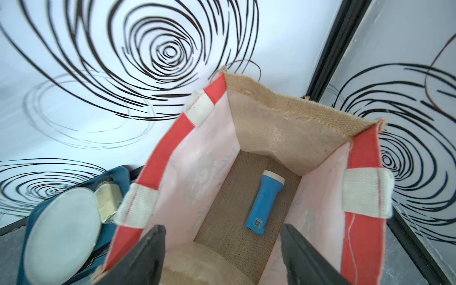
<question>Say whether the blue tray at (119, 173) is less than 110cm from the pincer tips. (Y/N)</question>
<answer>Y.</answer>
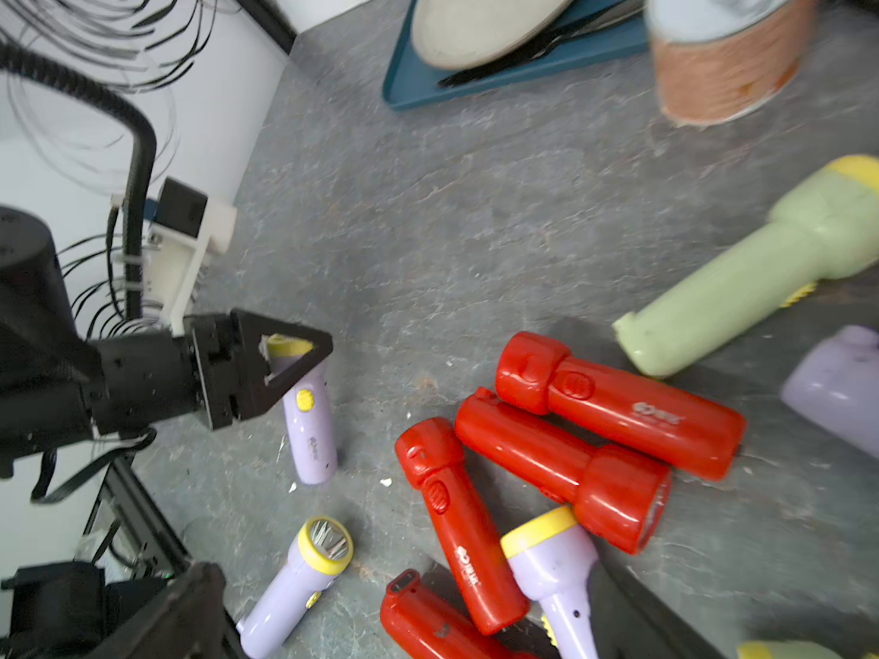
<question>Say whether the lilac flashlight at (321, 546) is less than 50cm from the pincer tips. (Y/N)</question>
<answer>Y.</answer>
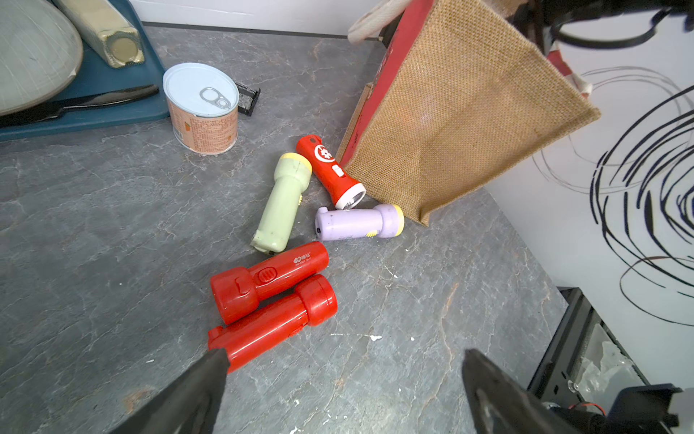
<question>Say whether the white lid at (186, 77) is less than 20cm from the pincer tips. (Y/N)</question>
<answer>N.</answer>
